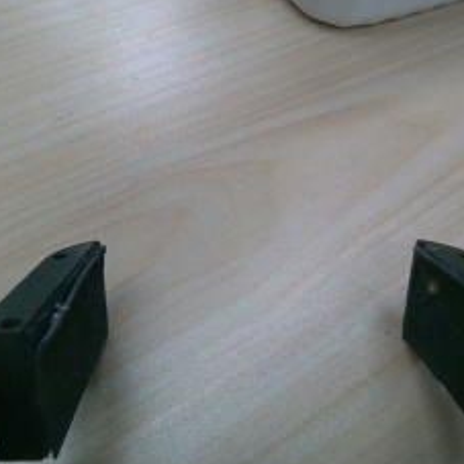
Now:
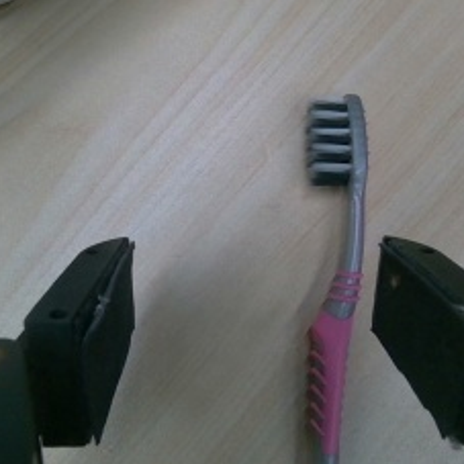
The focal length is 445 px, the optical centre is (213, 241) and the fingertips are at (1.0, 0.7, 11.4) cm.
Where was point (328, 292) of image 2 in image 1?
out of view
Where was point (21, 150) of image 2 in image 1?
[366, 130]
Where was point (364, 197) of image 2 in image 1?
out of view
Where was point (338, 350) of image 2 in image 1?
out of view
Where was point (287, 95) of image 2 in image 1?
out of view
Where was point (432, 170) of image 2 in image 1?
out of view
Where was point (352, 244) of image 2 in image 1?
out of view
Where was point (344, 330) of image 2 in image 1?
out of view
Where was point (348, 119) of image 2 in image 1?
out of view
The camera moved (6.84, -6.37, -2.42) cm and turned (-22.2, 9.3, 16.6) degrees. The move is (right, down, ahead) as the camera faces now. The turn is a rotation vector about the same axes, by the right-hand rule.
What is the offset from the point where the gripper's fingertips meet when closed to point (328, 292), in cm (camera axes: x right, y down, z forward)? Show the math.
Match in image 1: out of view, so can't triangulate
Depth by eye ≈ 13.6 cm
Right of the camera = (x - centre x) × depth / focal length = (328 - 213) × 13.6 / 445 = 3.5 cm
Down from the camera = (y - centre y) × depth / focal length = (292 - 241) × 13.6 / 445 = 1.6 cm
Offset = (right, down, depth) - fingertips = (3.5, 1.6, 13.6) - (1.0, 0.7, 11.4) = (2.5, 0.9, 2.2) cm
Between the fingers? no
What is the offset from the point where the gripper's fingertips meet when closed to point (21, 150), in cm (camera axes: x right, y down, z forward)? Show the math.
Match in image 1: (366, 130)
Lens distortion: small
Corrected for the turn = (366, 130) rotated by (22.2, -9.3, -16.6) degrees = (241, -112)
Parallax in y = -112 - 150 = -262 px
Pixels from centre = -112 - 241 = -353 px
Depth = (focal length × move down - pixels from centre × move ahead) / parallax = (445 × (-6.37) - (-353) × (-2.42)) / (-262) = (-2834.65 - 854.26) / (-262) = -3688.91 / (-262) = 14.1 cm
Right of the camera = (x - centre x) × depth / focal length = (21 - 213) × 14.1 / 445 = -6.1 cm
Down from the camera = (y - centre y) × depth / focal length = (150 - 241) × 14.1 / 445 = -2.9 cm
Offset = (right, down, depth) - fingertips = (-6.1, -2.9, 14.1) - (1.0, 0.7, 11.4) = (-7.1, -3.6, 2.7) cm
Between the fingers? no
